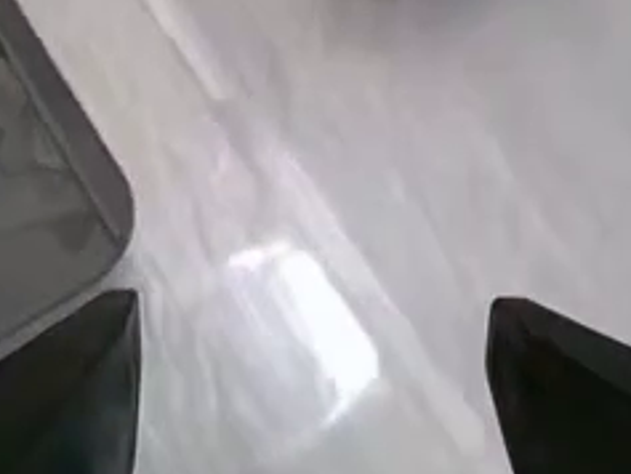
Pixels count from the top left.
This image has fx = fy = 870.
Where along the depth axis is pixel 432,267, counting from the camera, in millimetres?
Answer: 337
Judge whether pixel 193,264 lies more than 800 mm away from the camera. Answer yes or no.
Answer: no
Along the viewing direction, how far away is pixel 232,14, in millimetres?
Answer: 368
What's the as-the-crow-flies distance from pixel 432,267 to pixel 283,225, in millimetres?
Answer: 59
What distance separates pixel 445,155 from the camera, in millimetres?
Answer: 353
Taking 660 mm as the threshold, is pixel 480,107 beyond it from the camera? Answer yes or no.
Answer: no
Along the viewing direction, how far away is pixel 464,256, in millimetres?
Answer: 339
